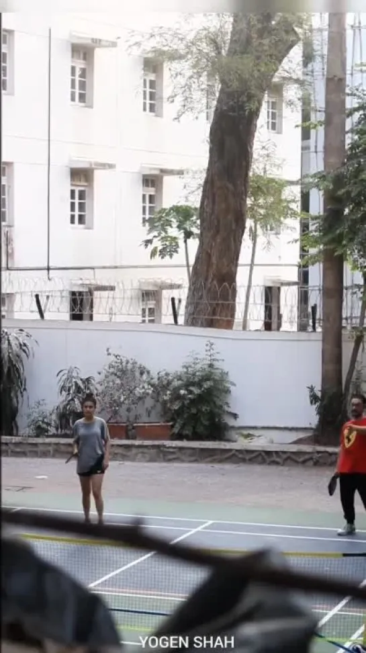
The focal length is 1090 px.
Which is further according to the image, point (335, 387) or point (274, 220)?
point (274, 220)

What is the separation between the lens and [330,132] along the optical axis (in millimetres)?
18500

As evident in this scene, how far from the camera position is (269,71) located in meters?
20.4

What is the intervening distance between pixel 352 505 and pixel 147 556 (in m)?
3.36

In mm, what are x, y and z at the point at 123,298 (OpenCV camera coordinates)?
(-1515, -706, 27703)

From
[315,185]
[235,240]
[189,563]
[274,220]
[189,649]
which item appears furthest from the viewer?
[274,220]

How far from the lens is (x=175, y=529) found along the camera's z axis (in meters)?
12.6

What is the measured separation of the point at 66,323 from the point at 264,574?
1874cm

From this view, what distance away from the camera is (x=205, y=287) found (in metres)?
21.2

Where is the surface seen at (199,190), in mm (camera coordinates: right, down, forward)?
(424, -3432, 27594)

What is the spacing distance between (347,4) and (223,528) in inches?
278

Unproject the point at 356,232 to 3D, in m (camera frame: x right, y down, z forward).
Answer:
(2.79, -1.51, 17.58)

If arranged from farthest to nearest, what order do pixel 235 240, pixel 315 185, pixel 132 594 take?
pixel 235 240 > pixel 315 185 > pixel 132 594

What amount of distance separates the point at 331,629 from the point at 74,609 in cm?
631

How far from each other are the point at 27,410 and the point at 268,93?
831 centimetres

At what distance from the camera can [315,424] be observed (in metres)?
19.3

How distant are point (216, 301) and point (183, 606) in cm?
1823

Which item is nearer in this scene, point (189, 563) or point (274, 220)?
point (189, 563)

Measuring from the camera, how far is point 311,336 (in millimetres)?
19625

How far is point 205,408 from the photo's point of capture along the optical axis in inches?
739

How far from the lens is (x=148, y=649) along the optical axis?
3.61 meters

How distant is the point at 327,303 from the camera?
62.1 ft

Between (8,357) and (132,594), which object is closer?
(132,594)
